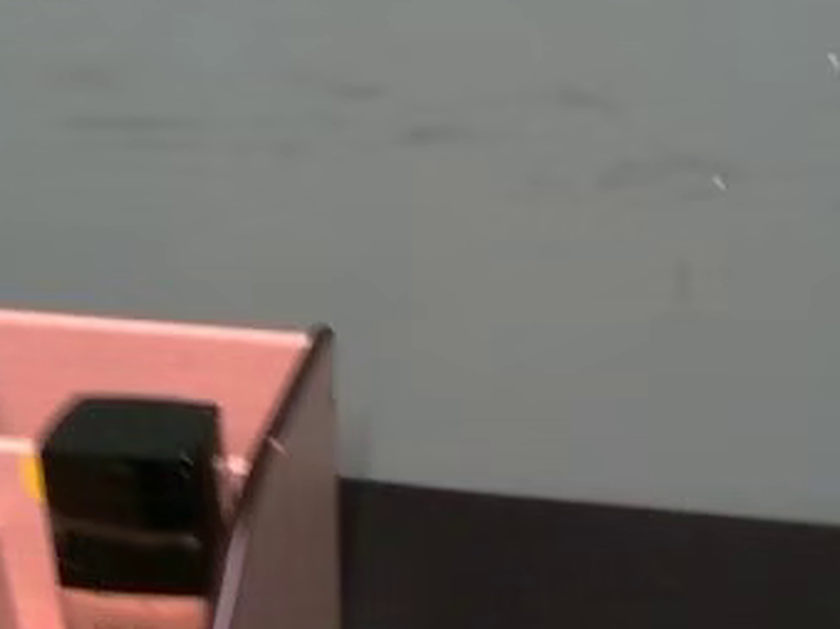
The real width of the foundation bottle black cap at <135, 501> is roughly 4 cm.
